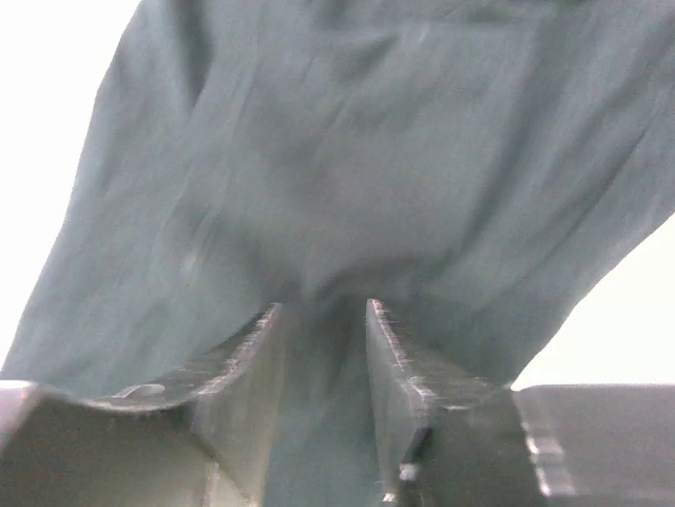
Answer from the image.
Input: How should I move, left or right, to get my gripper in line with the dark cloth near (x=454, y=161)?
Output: right
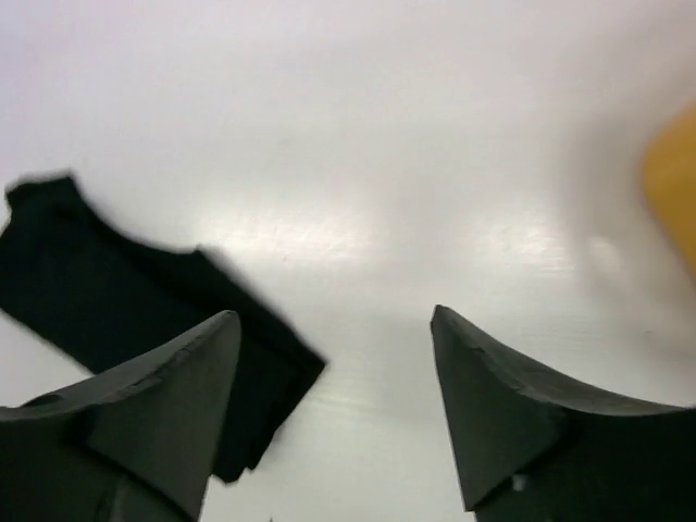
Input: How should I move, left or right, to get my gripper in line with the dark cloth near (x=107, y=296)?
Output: left
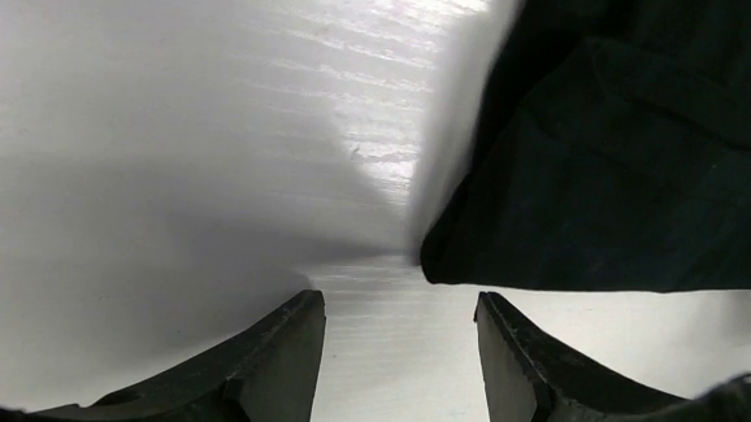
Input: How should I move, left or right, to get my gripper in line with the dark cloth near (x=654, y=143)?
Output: right
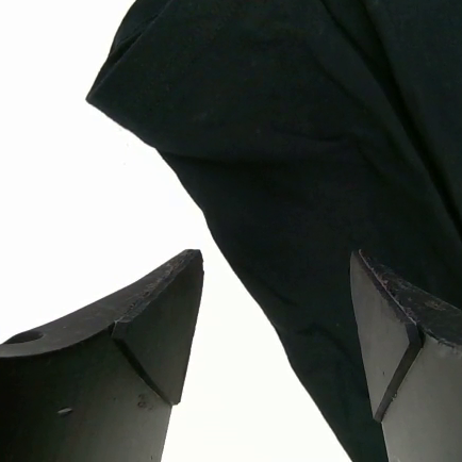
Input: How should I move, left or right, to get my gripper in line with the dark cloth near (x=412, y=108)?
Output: right
